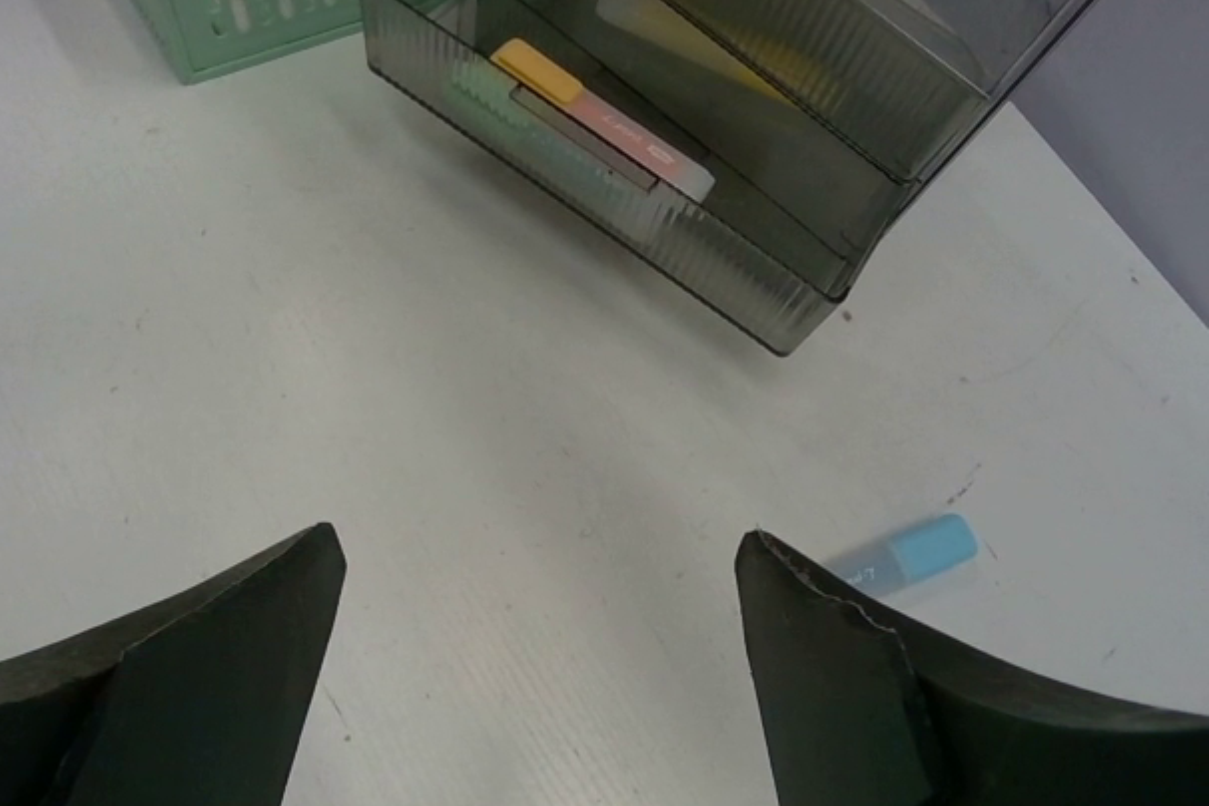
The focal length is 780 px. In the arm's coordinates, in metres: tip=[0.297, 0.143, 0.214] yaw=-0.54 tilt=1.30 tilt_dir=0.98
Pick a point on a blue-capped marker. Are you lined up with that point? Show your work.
Blue-capped marker: at (914, 555)
Spot straight below the gripper: (464, 683)
Offset right in the image: about 0.205 m
Offset up in the image: about 0.063 m
Image right, in the arm's axes = (cos(yaw), sin(yaw)) = (cos(-0.54), sin(-0.54)) = (0.858, -0.514)
Image up, in the arm's axes = (-sin(yaw), cos(yaw)) = (0.514, 0.858)
Move = offset right * image right + offset up * image up = 0.205 * (0.858, -0.514) + 0.063 * (0.514, 0.858) = (0.208, -0.051) m
Target = tip + move = (0.297, 0.143) + (0.208, -0.051) = (0.505, 0.092) m
Distance to move = sqrt(0.208^2 + (-0.051)^2) = 0.214 m
Lined up (within 0.02 m)? 0.214 >= 0.02, so no
